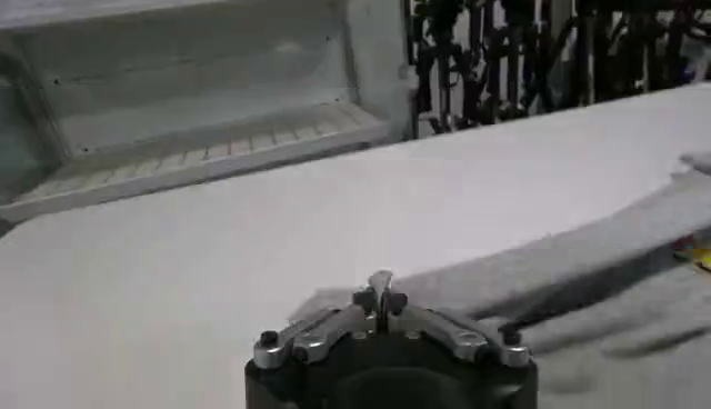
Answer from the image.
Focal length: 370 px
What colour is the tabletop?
White
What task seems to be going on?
The robot seems to be handling a piece of cloth, perhaps to fold or spread it.
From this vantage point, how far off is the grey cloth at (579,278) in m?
Approximately 0.259 meters.
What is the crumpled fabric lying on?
A white table
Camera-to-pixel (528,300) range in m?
Approximately 0.253 meters.
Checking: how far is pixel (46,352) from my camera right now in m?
Approximately 0.269 meters.
